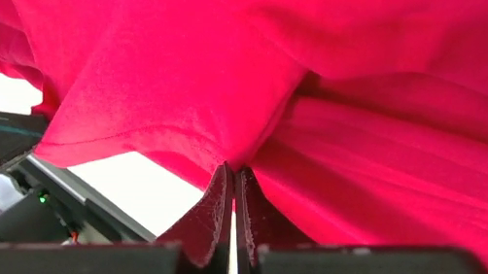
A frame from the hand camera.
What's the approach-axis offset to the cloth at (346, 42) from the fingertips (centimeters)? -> 0.5 centimeters
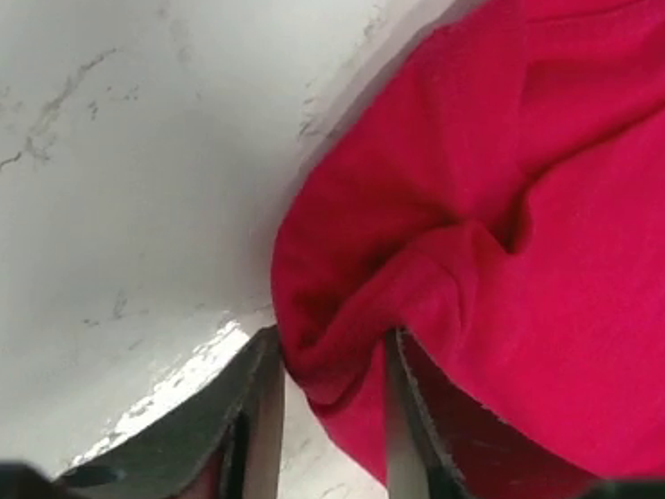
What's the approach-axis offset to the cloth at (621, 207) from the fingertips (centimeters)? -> 6.2 centimeters
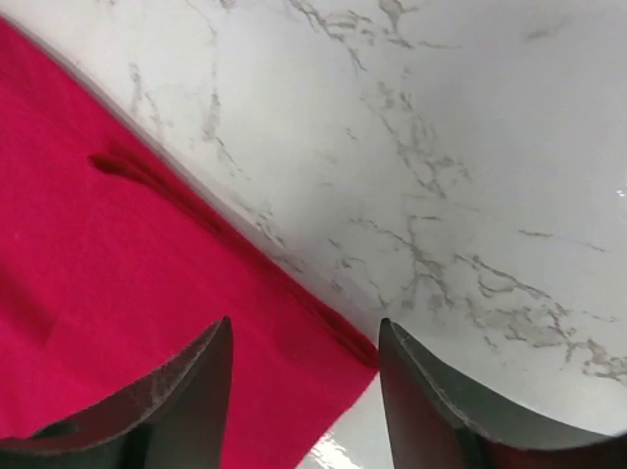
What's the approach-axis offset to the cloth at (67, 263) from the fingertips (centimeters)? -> 5.4 centimeters
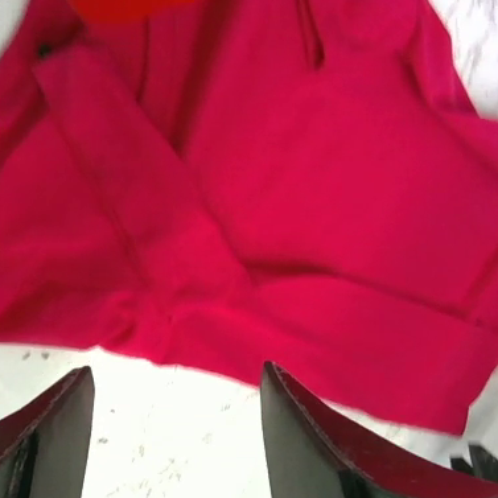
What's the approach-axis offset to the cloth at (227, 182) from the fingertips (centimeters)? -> 18.9 centimeters
